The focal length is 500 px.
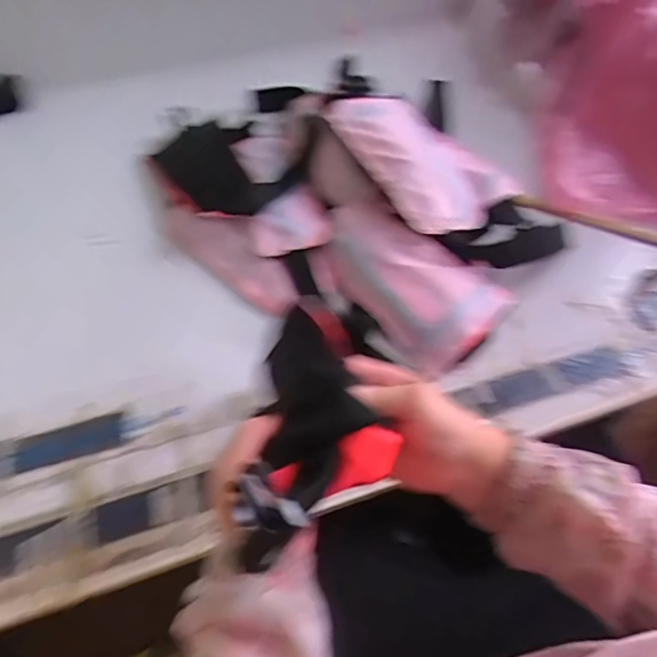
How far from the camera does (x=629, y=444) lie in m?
1.129

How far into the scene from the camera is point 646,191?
28.61 inches

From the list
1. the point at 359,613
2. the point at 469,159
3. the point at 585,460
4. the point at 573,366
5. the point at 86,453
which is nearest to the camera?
the point at 585,460

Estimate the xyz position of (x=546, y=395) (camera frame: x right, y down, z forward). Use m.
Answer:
(0.242, 0.074, 0.548)

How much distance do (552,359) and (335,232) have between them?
29.8cm

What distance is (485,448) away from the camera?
13.52 inches

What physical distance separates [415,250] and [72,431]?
1.422ft

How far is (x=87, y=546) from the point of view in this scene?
460 mm

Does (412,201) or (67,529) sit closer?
(67,529)

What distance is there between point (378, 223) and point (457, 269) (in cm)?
11.2

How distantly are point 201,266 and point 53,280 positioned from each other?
213 mm

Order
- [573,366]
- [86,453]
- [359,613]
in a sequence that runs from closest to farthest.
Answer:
[359,613] < [86,453] < [573,366]

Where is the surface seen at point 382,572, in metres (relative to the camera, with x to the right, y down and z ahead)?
(0.055, 0.248, 0.504)

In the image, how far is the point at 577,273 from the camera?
0.623m

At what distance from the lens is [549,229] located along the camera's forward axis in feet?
1.989

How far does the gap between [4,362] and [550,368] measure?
0.670 meters

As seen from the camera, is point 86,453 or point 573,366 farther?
point 573,366

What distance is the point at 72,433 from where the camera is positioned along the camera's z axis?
522mm

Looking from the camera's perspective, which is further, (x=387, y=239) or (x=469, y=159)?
(x=469, y=159)

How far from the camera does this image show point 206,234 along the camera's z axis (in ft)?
2.177

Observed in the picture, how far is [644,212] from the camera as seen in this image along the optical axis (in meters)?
0.700

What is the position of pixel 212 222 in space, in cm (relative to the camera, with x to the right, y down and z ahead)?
(-15.5, -14.2, 66.1)

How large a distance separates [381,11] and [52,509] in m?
0.882
